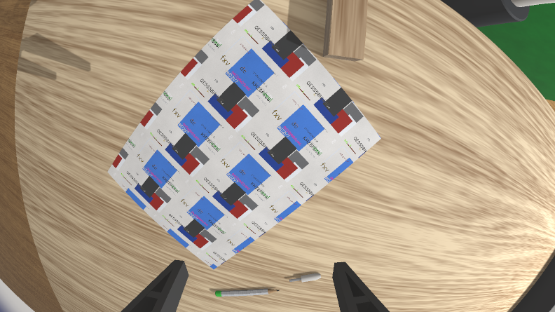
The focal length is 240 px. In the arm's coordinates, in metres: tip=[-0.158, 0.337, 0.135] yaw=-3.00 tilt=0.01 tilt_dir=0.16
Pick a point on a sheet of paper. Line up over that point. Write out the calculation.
Sheet of paper: pixel (241, 138)
Where the gripper would land: (273, 145)
Error right in the picture ≈ -0.035 m
Error up in the picture ≈ 0.008 m
Picture right, in the arm's axes = (cos(yaw), sin(yaw)) = (cos(-3.00), sin(-3.00)) = (-0.990, -0.141)
Picture up, in the arm's axes = (-sin(yaw), cos(yaw)) = (0.141, -0.990)
Move = error right · picture right + error up · picture up = -0.035 · (-0.990, -0.141) + 0.008 · (0.141, -0.990) = (0.036, -0.003) m
Goal = tip + move = (-0.158, 0.337) + (0.036, -0.003) = (-0.122, 0.334) m
Length of the move = √(0.036² + (-0.003)²) = 0.036 m
Lined up to begin with (within 0.02 m)? 0.036 ≥ 0.02, so no
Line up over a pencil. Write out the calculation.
Pencil: pixel (244, 292)
Where the gripper would land: (273, 145)
Error right in the picture ≈ -0.051 m
Error up in the picture ≈ -0.234 m
Picture right, in the arm's axes = (cos(yaw), sin(yaw)) = (cos(-3.00), sin(-3.00)) = (-0.990, -0.141)
Picture up, in the arm's axes = (-sin(yaw), cos(yaw)) = (0.141, -0.990)
Move = error right · picture right + error up · picture up = -0.051 · (-0.990, -0.141) + (-0.234) · (0.141, -0.990) = (0.017, 0.239) m
Goal = tip + move = (-0.158, 0.337) + (0.017, 0.239) = (-0.141, 0.576) m
Length of the move = √(0.017² + 0.239²) = 0.240 m
Lined up to begin with (within 0.02 m)? 0.240 ≥ 0.02, so no
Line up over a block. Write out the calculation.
Block: pixel (345, 21)
Where the gripper would land: (273, 145)
Error right in the picture ≈ 0.069 m
Error up in the picture ≈ 0.131 m
Picture right, in the arm's axes = (cos(yaw), sin(yaw)) = (cos(-3.00), sin(-3.00)) = (-0.990, -0.141)
Picture up, in the arm's axes = (-sin(yaw), cos(yaw)) = (0.141, -0.990)
Move = error right · picture right + error up · picture up = 0.069 · (-0.990, -0.141) + 0.131 · (0.141, -0.990) = (-0.050, -0.139) m
Goal = tip + move = (-0.158, 0.337) + (-0.050, -0.139) = (-0.208, 0.198) m
Length of the move = √((-0.050)² + (-0.139)²) = 0.148 m
Lined up to begin with (within 0.02 m)? 0.148 ≥ 0.02, so no
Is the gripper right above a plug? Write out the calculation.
Plug: pixel (307, 277)
Where the gripper would land: (273, 145)
Error right in the picture ≈ 0.045 m
Error up in the picture ≈ -0.197 m
Picture right, in the arm's axes = (cos(yaw), sin(yaw)) = (cos(-3.00), sin(-3.00)) = (-0.990, -0.141)
Picture up, in the arm's axes = (-sin(yaw), cos(yaw)) = (0.141, -0.990)
Move = error right · picture right + error up · picture up = 0.045 · (-0.990, -0.141) + (-0.197) · (0.141, -0.990) = (-0.072, 0.189) m
Goal = tip + move = (-0.158, 0.337) + (-0.072, 0.189) = (-0.230, 0.526) m
Length of the move = √((-0.072)² + 0.189²) = 0.202 m
Lined up (within 0.02 m)? 0.202 ≥ 0.02, so no
